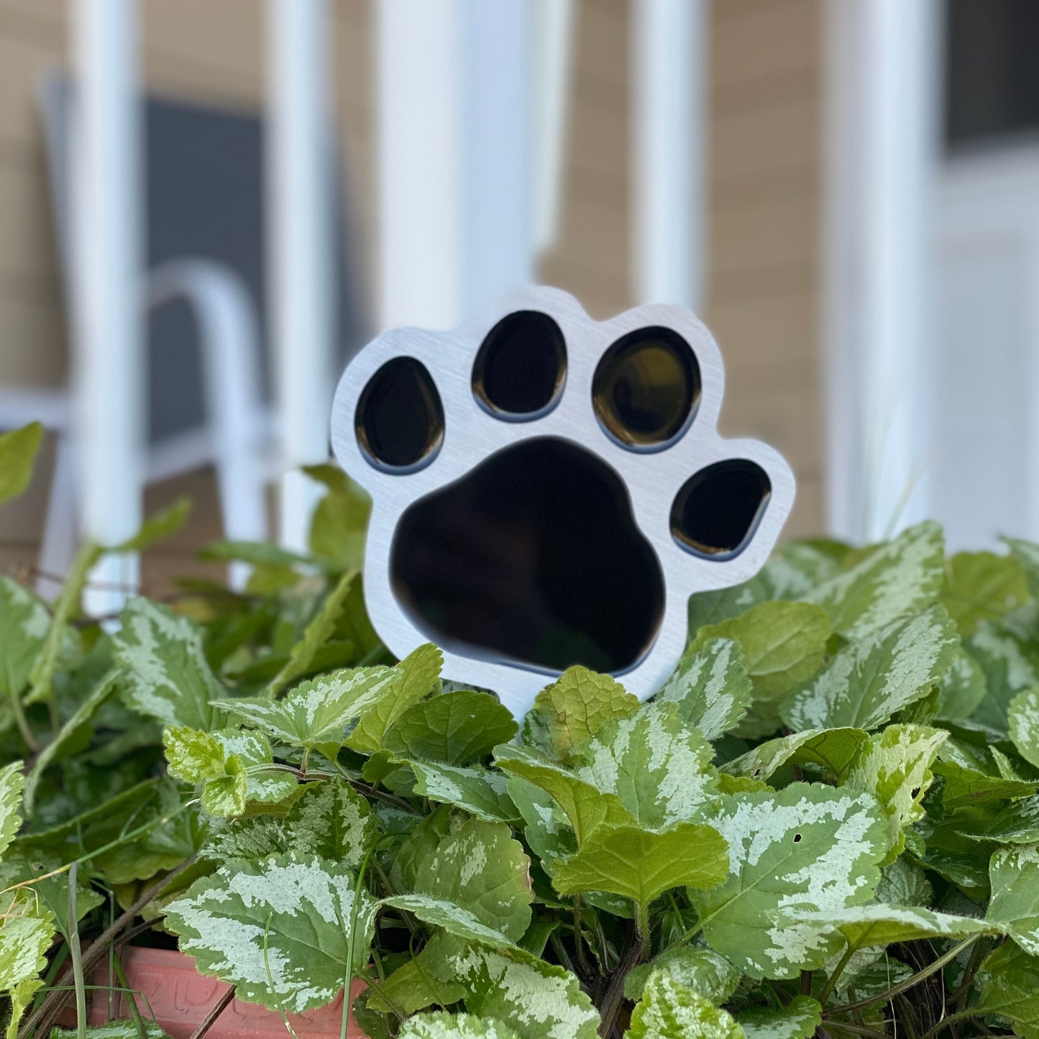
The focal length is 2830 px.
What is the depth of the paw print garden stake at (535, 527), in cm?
68.2
